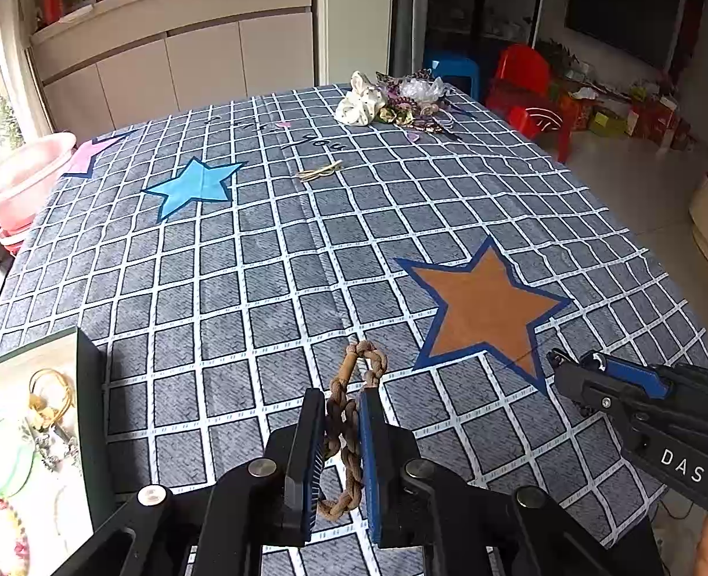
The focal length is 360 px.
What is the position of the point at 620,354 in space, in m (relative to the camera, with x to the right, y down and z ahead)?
(0.229, 0.053, 0.242)

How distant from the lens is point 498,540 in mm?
58

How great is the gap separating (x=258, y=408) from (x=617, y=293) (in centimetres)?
33.9

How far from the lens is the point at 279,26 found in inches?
42.87

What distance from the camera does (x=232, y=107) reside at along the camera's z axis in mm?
541

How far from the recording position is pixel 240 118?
0.500 meters

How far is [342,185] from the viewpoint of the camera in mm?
372

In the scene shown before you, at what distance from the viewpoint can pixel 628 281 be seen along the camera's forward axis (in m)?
0.299

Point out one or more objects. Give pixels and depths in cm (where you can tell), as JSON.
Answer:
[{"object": "cloth", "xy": [252, 258], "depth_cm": 29.6}, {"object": "brown braided rope bracelet", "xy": [348, 433]}, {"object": "pink basin", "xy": [22, 180]}, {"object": "blue star", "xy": [194, 186], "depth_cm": 37.1}, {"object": "tan hair tie", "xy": [319, 174]}]

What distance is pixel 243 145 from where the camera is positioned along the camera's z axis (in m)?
0.436

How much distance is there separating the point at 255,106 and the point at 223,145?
14.9 cm

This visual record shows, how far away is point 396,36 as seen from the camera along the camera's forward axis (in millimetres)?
1194

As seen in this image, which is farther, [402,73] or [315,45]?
[402,73]

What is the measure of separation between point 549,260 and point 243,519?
0.335 meters

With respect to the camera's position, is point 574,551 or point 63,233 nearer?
point 574,551

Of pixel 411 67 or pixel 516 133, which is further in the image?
pixel 411 67

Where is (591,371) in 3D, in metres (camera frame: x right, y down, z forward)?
(0.121, 0.040, 0.150)

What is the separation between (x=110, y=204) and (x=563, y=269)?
19.99 inches
